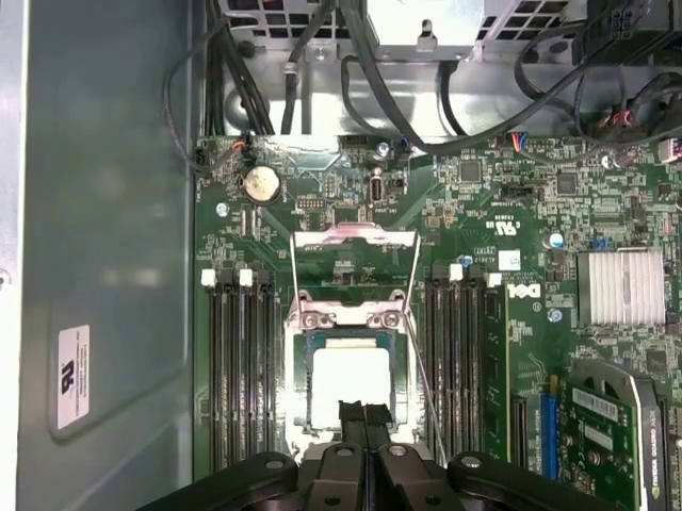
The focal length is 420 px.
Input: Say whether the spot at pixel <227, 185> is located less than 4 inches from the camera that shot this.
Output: no
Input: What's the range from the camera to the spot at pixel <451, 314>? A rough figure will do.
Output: 10 inches from the camera.
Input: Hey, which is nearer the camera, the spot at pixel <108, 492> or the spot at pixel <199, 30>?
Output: The spot at pixel <108, 492> is nearer.
